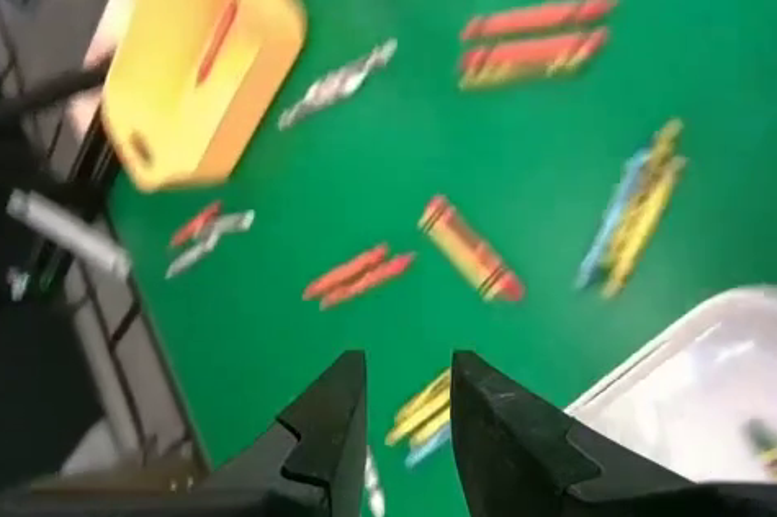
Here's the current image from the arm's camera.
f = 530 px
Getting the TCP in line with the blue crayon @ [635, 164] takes thirteen centimetres right and two centimetres up.
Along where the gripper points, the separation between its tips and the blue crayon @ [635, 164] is twenty centimetres.
